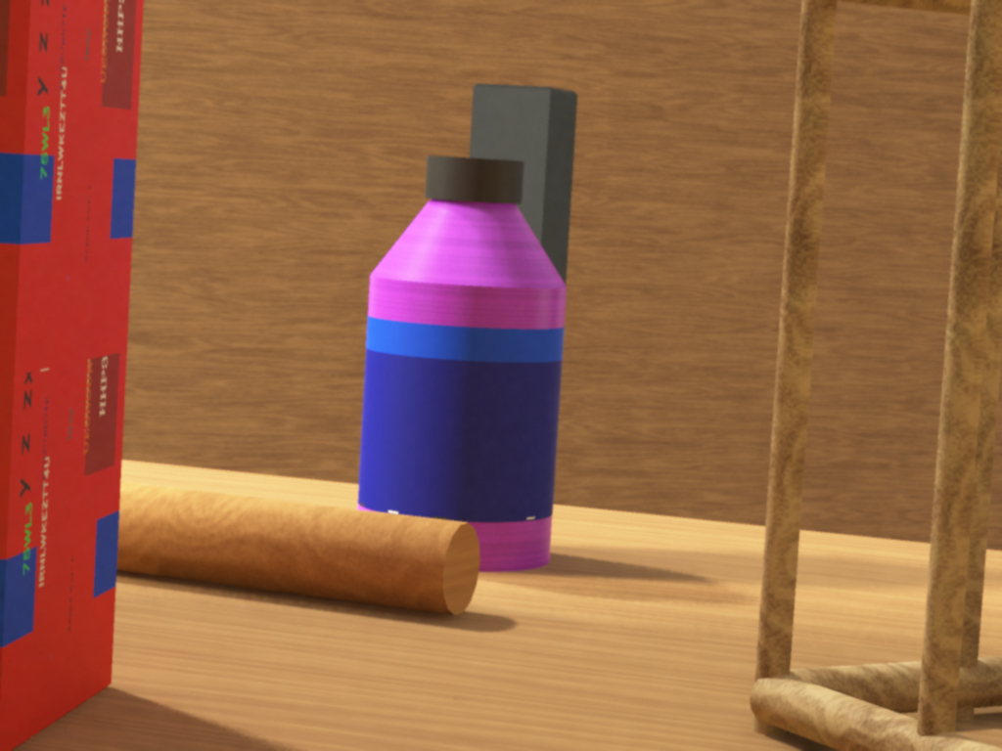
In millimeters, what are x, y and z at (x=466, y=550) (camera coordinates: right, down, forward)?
(-9, 47, 656)

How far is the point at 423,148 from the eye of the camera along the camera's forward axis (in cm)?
422.7

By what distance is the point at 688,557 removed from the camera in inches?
30.92

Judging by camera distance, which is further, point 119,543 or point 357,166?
point 357,166

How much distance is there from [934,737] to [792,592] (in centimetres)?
5.9

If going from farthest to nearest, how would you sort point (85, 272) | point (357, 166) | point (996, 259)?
point (357, 166) > point (996, 259) > point (85, 272)

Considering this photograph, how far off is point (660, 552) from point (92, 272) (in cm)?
32.3

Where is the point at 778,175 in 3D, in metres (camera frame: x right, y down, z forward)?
(0.506, -0.365, 4.468)

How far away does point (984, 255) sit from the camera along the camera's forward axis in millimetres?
481

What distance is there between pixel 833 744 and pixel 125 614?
0.205 meters

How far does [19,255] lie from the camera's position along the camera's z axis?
46.5 cm

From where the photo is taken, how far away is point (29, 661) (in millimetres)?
488

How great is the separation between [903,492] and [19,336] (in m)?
4.249

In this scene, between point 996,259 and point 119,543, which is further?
point 119,543

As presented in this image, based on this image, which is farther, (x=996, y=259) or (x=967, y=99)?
(x=996, y=259)

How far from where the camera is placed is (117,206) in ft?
1.724

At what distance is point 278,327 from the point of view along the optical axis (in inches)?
164.10

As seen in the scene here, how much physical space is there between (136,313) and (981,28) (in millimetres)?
3671

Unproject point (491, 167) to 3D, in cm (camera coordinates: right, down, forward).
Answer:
(-0.3, -6.3, 73.7)

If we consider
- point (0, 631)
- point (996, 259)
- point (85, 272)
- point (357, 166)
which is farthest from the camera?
point (357, 166)

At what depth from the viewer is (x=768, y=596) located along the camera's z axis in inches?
21.10

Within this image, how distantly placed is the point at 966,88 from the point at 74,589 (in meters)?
0.210

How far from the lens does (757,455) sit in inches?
177.53
